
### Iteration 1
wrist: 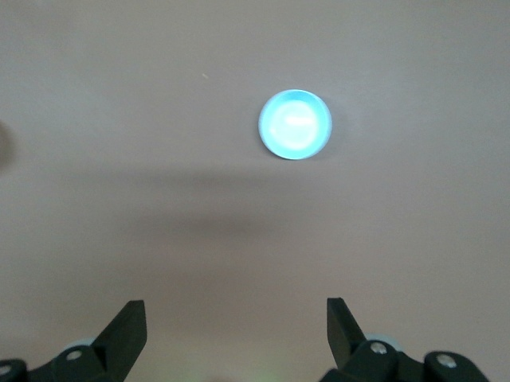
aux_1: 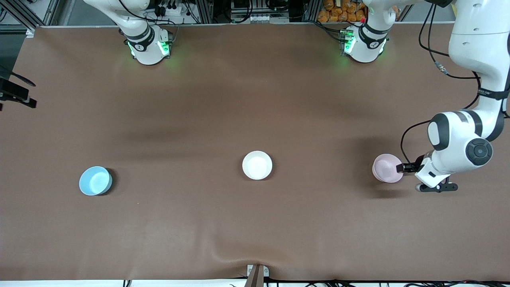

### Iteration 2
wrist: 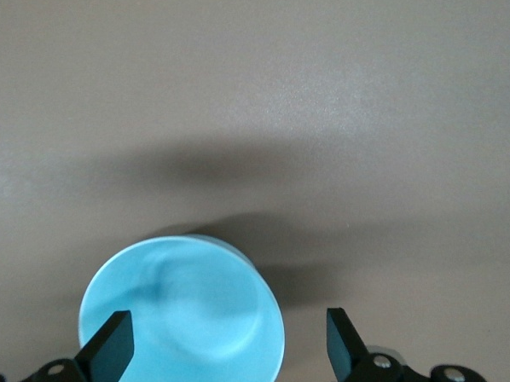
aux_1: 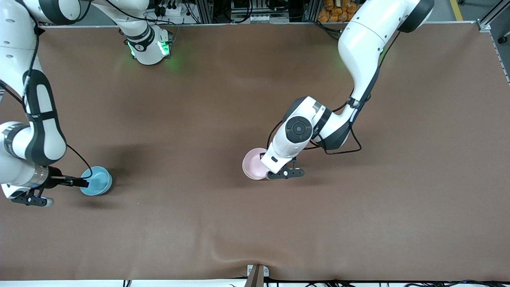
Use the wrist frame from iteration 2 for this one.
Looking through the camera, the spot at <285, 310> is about 23.4 centimetres away.
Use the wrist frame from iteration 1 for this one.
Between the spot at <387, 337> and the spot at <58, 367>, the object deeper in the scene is the spot at <387, 337>.
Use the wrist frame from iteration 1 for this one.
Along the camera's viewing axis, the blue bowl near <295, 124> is 57.6 centimetres out.
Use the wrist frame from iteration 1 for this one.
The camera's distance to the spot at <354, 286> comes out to 63.1 centimetres.
